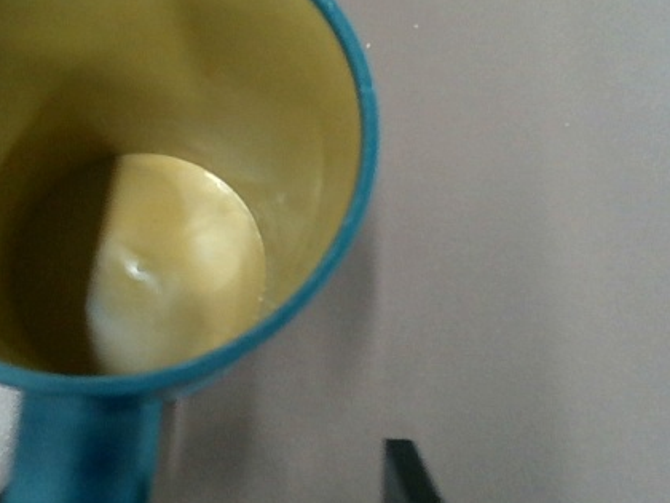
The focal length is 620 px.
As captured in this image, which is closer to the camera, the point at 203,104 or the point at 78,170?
the point at 203,104

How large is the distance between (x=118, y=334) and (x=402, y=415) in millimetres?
82

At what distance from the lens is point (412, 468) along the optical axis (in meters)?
0.141

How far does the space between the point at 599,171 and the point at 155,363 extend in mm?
160

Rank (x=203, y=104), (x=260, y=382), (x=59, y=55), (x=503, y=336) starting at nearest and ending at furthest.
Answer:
1. (x=59, y=55)
2. (x=203, y=104)
3. (x=260, y=382)
4. (x=503, y=336)

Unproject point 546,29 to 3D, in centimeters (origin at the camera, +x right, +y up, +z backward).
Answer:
(7.8, 8.3, -23.5)

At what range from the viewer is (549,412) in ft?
0.620

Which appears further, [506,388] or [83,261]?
[506,388]

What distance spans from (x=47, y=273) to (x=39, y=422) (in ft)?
0.276

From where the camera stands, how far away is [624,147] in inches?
8.92

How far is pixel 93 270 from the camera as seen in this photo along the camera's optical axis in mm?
166

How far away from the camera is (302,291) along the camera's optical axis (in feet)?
0.290

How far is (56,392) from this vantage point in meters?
0.074

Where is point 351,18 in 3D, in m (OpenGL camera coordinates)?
(0.006, 0.082, -0.216)

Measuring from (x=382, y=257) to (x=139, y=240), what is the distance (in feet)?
0.237

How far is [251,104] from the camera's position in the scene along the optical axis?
140 millimetres

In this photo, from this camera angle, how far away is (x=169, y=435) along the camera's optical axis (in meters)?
0.161

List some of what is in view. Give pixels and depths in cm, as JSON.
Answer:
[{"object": "cup", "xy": [91, 138], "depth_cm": 15.9}]
